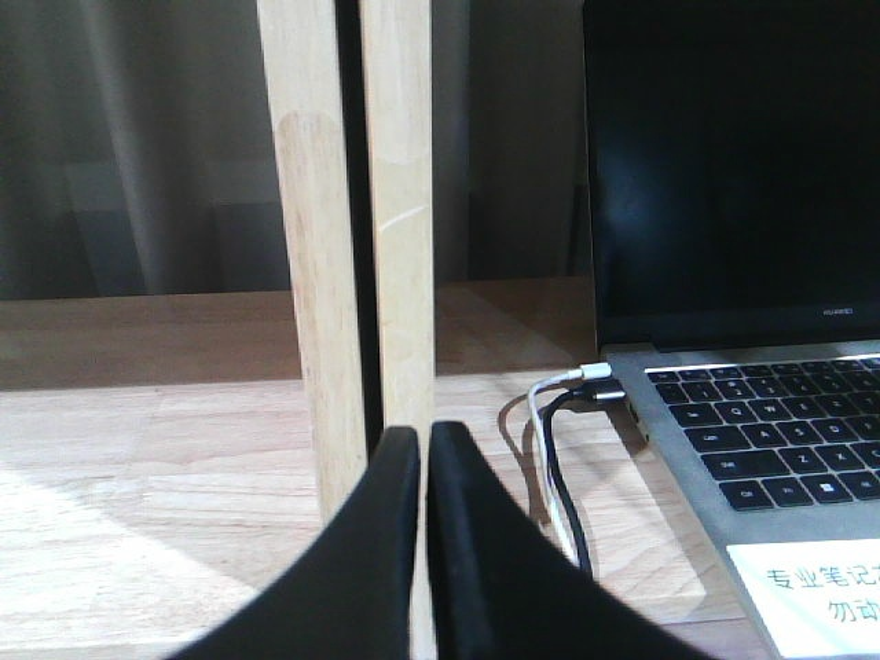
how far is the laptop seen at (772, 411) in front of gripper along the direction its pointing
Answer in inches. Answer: It's 8.4 inches.
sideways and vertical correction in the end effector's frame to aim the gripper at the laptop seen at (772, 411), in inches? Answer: Move 7.4 inches to the right and 4.6 inches down.
